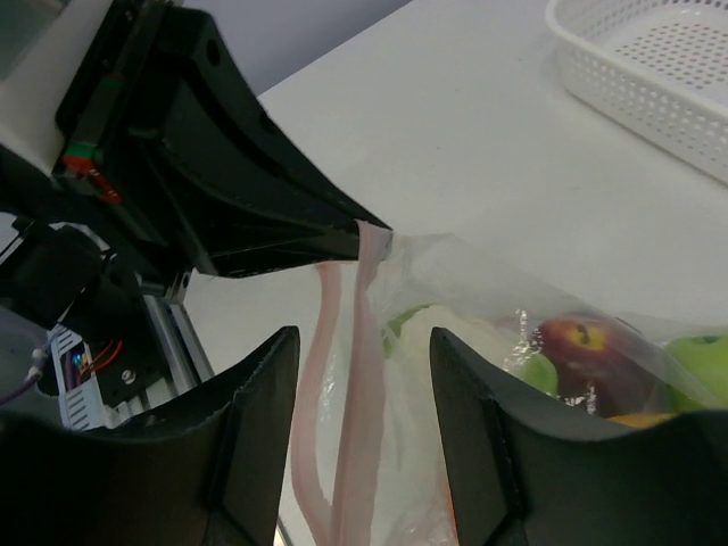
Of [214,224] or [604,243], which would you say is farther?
[604,243]

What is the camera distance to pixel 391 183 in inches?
20.05

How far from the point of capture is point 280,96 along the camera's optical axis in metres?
0.677

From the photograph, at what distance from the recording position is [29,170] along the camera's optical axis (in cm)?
14.0

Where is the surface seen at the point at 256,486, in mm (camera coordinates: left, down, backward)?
(23, 44, -93)

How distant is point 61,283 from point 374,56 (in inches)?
20.52

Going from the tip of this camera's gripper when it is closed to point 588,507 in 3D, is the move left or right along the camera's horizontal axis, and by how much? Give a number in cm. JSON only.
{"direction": "right", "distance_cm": 2.7}

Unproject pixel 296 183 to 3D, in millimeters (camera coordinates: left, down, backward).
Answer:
(28, -37, -174)

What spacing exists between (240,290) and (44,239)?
18.0 cm

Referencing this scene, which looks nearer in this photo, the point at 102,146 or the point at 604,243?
the point at 102,146

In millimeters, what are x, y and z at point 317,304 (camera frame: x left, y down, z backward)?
(50, 26, -443)

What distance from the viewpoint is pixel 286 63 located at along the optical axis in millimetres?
731

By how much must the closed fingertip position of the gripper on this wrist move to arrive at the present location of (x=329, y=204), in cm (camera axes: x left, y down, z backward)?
(1.5, -5.0, -3.6)

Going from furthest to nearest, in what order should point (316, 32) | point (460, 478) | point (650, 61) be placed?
point (316, 32)
point (650, 61)
point (460, 478)

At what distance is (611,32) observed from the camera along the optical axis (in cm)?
53.5

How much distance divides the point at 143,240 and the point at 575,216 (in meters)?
0.383

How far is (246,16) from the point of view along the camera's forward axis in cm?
65.5

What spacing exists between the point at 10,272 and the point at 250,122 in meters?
0.329

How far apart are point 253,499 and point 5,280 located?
385 mm

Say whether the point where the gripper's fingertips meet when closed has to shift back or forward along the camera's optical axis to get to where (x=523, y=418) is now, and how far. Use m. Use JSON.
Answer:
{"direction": "back", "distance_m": 0.076}

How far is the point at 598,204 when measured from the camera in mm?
422

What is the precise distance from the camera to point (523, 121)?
51.0 centimetres

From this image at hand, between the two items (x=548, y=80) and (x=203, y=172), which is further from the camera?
(x=548, y=80)

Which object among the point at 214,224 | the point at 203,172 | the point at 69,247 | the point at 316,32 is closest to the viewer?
the point at 203,172

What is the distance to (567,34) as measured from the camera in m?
0.442

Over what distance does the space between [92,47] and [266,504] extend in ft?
0.418

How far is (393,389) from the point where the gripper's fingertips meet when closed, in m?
0.230
